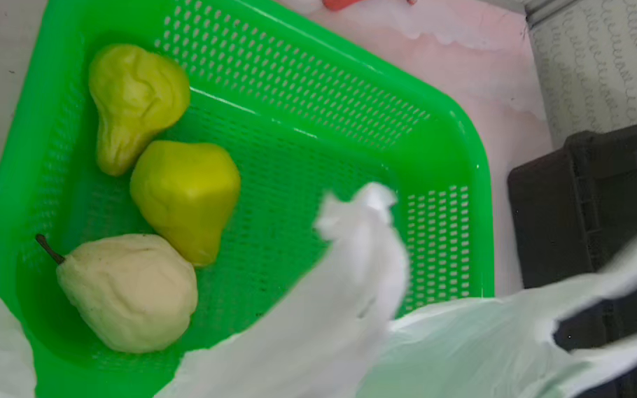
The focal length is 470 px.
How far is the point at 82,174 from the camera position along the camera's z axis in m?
0.338

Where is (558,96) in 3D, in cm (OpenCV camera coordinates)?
(39.8, -15.8, 77.9)

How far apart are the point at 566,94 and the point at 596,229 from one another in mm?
333

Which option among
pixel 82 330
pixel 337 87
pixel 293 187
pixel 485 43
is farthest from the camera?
pixel 485 43

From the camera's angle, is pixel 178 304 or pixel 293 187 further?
pixel 293 187

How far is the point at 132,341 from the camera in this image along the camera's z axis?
28.9cm

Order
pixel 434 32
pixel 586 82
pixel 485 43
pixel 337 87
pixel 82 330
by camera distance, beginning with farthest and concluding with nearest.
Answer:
pixel 586 82 > pixel 485 43 > pixel 434 32 > pixel 337 87 > pixel 82 330

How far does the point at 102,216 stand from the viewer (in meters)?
0.341

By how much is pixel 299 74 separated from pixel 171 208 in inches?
5.97

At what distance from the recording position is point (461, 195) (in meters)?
0.447

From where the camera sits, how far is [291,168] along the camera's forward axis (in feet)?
1.431

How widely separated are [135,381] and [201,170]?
129 mm

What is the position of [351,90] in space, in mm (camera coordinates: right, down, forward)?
(28, -88, 409)

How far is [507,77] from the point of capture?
2.234ft

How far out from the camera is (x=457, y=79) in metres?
0.614

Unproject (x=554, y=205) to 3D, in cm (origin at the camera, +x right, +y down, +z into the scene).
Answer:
(28.0, 0.8, 55.6)

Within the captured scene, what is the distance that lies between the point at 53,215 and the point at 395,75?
0.911 ft

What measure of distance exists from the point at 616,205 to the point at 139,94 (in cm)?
48.2

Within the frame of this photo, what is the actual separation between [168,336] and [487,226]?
0.944 feet

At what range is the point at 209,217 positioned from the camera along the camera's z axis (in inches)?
12.87

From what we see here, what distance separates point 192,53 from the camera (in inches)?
14.66

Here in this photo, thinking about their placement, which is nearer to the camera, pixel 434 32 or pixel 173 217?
pixel 173 217

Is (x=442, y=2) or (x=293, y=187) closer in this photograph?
(x=293, y=187)
